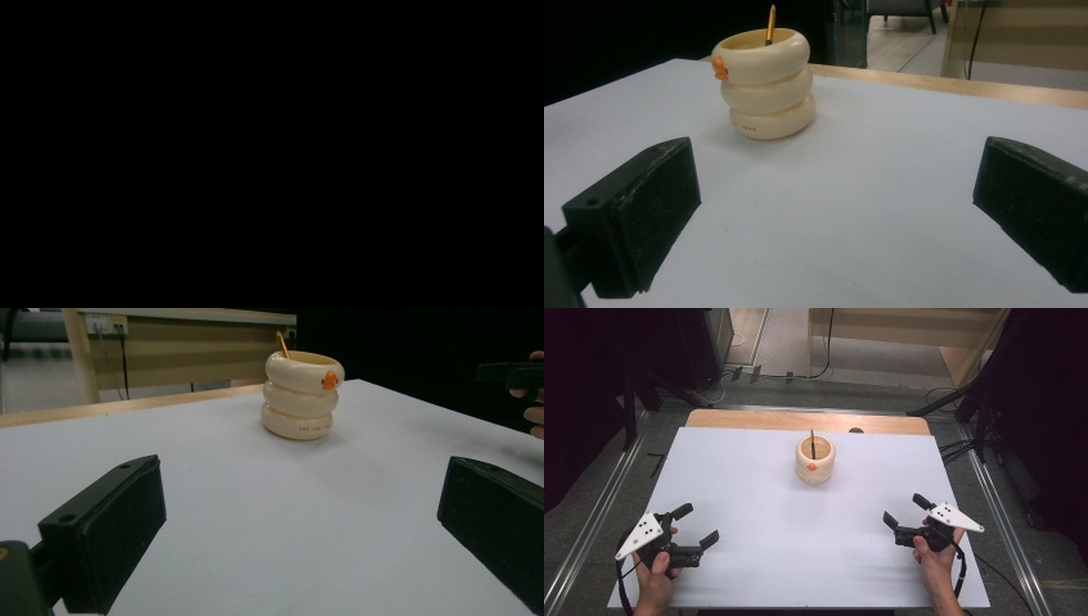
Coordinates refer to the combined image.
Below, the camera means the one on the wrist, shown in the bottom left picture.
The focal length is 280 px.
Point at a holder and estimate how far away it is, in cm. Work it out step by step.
Position in the image: (301, 395)
Opposite edges: (263, 391), (337, 399)
Apparent size = √((337 - 263)² + (399 - 391)²) = 74 px
Physical size ≈ 9.9 cm
Depth = focal length · physical size / apparent size = 280 · 9.9 / 74 = 37.5 cm
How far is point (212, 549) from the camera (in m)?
0.206
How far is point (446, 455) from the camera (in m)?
0.390
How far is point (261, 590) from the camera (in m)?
0.183
